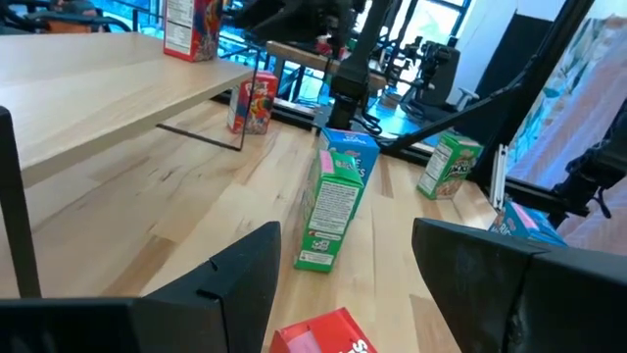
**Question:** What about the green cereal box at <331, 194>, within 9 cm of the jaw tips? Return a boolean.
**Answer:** false

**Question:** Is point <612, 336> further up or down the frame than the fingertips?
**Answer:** down

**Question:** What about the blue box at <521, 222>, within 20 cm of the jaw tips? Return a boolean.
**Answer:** false

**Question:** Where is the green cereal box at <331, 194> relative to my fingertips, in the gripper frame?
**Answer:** right by 0.4 cm; down by 6.4 cm; forward by 19.0 cm

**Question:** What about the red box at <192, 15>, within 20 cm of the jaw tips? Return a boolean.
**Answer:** false

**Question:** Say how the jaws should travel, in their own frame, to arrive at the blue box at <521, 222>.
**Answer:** right by 21.3 cm; down by 10.6 cm; forward by 21.2 cm

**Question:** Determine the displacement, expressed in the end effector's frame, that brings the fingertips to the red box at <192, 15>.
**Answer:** left by 16.9 cm; up by 11.5 cm; forward by 34.8 cm

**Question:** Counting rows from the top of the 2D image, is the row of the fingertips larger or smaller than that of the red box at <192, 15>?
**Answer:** larger

